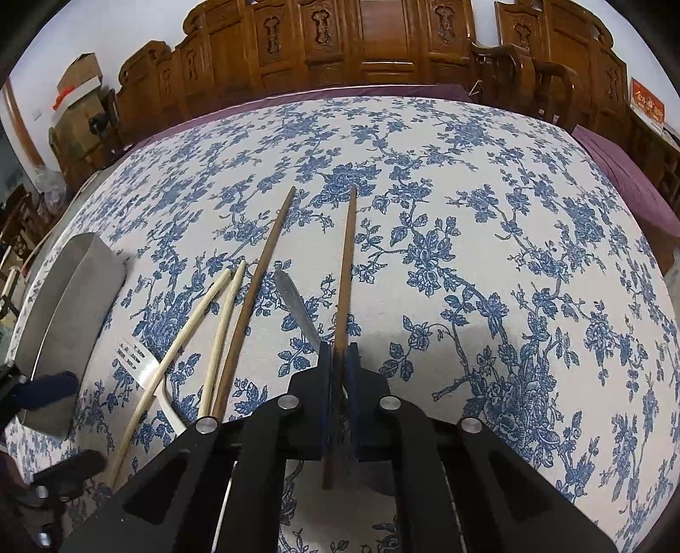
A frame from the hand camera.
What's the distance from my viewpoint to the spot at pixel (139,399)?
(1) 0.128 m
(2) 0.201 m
(1) 0.128 m
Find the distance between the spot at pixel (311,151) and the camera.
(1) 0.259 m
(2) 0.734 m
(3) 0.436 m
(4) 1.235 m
(1) 0.259 m
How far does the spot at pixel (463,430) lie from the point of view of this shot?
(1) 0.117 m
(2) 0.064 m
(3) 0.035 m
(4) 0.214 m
(2) 0.064 m
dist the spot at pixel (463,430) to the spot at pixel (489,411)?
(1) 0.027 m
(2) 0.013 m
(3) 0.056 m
(3) 0.056 m
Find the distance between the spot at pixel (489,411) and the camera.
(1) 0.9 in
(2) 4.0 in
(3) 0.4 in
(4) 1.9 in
(2) 4.0 in
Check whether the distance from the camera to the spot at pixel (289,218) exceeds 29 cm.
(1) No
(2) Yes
(1) No
